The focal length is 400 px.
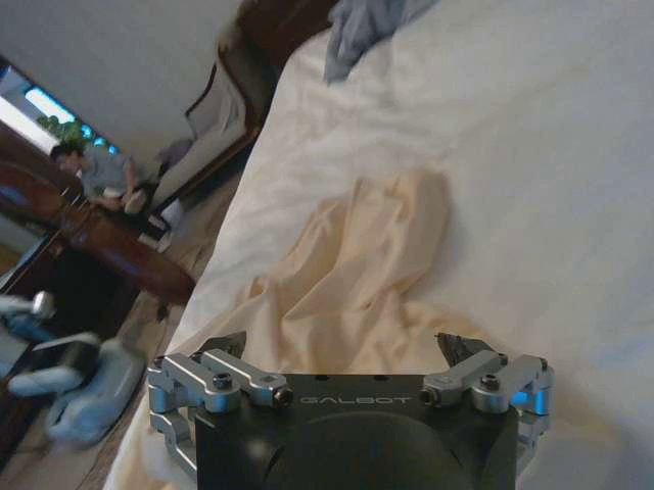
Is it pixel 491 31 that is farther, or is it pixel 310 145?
pixel 310 145

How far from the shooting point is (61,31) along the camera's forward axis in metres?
3.509

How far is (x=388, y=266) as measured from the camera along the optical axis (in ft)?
1.359

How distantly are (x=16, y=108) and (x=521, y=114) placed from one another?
524.6cm

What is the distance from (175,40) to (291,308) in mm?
3766

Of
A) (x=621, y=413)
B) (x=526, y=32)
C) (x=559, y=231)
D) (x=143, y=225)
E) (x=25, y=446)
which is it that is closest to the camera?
(x=621, y=413)

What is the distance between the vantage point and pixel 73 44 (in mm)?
3578

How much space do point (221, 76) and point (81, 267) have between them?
1879mm

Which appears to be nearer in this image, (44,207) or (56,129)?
(44,207)

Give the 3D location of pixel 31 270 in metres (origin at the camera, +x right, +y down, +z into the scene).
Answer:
(-2.103, 0.160, 2.860)

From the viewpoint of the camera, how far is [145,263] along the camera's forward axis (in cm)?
92.6

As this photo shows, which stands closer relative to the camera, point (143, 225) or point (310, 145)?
point (310, 145)

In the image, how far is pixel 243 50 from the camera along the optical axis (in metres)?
3.072

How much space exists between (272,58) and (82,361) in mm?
2405

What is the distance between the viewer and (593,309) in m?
0.283

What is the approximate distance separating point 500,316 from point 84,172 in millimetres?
3985

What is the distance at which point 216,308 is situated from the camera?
66.4 centimetres

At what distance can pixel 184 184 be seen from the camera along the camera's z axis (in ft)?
11.842

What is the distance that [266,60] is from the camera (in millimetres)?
3402

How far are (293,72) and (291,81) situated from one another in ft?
0.246

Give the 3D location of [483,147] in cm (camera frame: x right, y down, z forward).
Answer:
(19.0, -11.8, 46.9)

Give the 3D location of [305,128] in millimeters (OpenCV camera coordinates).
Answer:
(-41, -284, 945)

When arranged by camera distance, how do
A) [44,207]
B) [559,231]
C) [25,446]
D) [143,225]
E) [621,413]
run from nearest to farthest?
1. [621,413]
2. [559,231]
3. [44,207]
4. [25,446]
5. [143,225]
